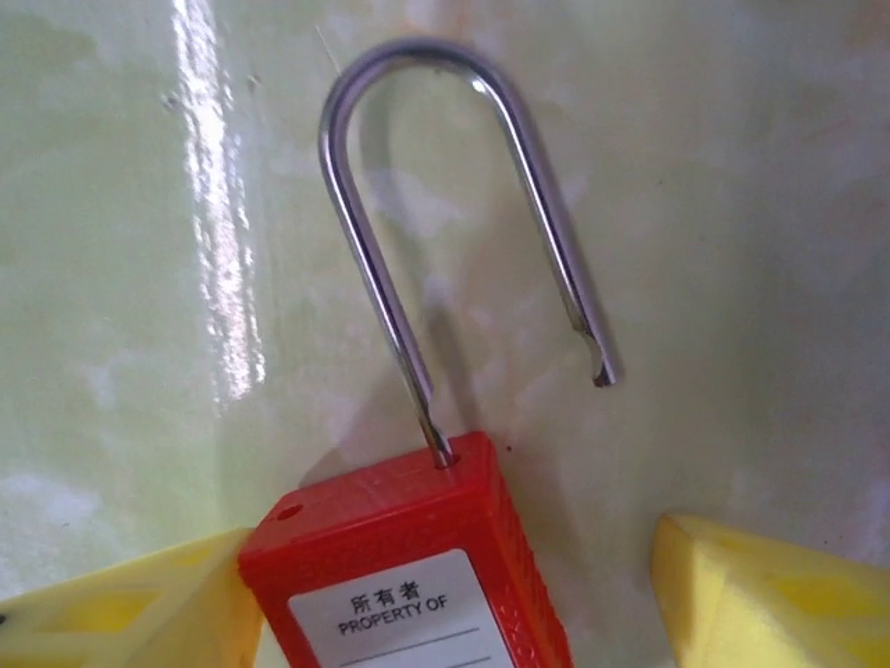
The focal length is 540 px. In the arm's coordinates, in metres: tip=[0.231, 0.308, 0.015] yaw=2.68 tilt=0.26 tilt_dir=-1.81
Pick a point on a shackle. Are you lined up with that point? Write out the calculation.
Shackle: at (427, 52)
Going straight down, the gripper lands at: (459, 547)
Error right in the image: about -0.002 m
Error up in the image: about 0.078 m
Image right, in the arm's axes = (cos(yaw), sin(yaw)) = (cos(2.68), sin(2.68)) = (-0.895, 0.445)
Image up, in the arm's axes = (-sin(yaw), cos(yaw)) = (-0.445, -0.895)
Move = error right * image right + error up * image up = -0.002 * (-0.895, 0.445) + 0.078 * (-0.445, -0.895) = (-0.033, -0.071) m
New position = tip + move = (0.231, 0.308) + (-0.033, -0.071) = (0.198, 0.237) m
Distance to move = sqrt((-0.033)^2 + (-0.071)^2) = 0.078 m
Lined up (within 0.02 m)? 0.078 >= 0.02, so no
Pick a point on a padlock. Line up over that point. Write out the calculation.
Padlock: at (397, 562)
Going straight down, the gripper lands at: (459, 547)
Error right in the image: about -0.007 m
Error up in the image: about 0.008 m (as if seen from straight overhead; perspective puts the point's pixel below the landing spot)
Image right, in the arm's axes = (cos(yaw), sin(yaw)) = (cos(2.68), sin(2.68)) = (-0.895, 0.445)
Image up, in the arm's axes = (-sin(yaw), cos(yaw)) = (-0.445, -0.895)
Move = error right * image right + error up * image up = -0.007 * (-0.895, 0.445) + 0.008 * (-0.445, -0.895) = (0.003, -0.010) m
New position = tip + move = (0.231, 0.308) + (0.003, -0.010) = (0.234, 0.298) m
Distance to move = sqrt(0.003^2 + (-0.010)^2) = 0.010 m
Lined up already (within 0.02 m)? 0.010 < 0.02, so yes
